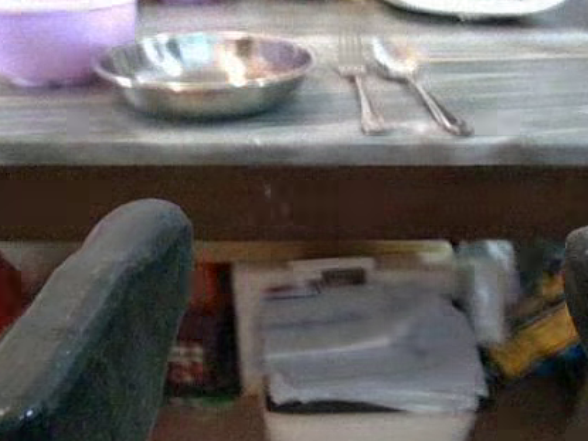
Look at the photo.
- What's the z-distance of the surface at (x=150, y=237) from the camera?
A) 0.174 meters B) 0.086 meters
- B
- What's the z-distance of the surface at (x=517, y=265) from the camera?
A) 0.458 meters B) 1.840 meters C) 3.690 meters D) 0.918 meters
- D
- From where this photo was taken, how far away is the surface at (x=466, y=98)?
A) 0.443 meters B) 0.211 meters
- A
